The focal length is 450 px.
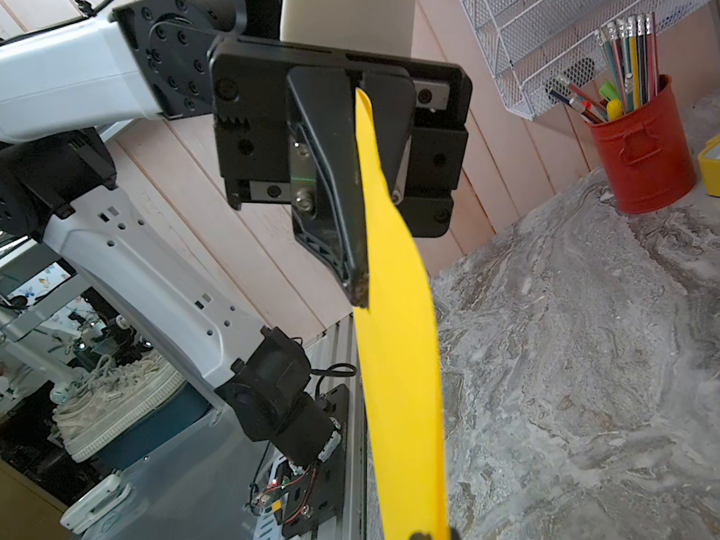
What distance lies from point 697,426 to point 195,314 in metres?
0.43

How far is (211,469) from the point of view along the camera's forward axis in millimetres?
690

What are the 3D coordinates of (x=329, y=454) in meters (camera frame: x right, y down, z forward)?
(-0.030, 0.193, 0.501)

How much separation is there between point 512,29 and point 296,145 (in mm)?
540

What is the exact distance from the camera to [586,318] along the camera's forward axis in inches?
16.49

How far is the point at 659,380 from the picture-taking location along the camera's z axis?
0.31m

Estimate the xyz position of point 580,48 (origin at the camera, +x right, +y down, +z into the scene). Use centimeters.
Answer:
(28.1, -26.1, 54.4)

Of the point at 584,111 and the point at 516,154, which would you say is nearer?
the point at 584,111

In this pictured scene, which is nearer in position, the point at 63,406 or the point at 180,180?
the point at 180,180

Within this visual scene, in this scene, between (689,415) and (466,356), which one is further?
(466,356)

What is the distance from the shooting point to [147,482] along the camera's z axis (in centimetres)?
79.9

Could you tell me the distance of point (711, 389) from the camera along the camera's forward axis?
27.9 cm

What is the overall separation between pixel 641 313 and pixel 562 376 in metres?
0.09

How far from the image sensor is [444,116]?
18.7 cm

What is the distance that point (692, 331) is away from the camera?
326 millimetres

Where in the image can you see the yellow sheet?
(405, 391)

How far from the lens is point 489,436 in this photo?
387 mm

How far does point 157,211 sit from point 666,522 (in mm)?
784
